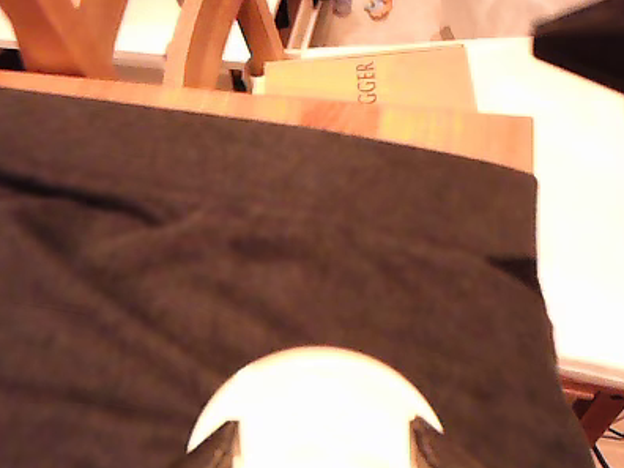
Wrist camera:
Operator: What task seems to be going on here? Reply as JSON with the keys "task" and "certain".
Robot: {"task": "handling a dark cloth spread over a wooden surface", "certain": false}
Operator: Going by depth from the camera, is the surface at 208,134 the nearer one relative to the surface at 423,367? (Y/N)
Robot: N.
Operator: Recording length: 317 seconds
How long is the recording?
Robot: 317 seconds
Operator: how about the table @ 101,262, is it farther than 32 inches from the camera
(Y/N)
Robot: N.
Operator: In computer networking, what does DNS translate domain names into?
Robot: IP addresses
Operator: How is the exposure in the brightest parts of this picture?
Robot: The brightest areas are overexposed and washed out to white.
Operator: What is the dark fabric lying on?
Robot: A wooden surface
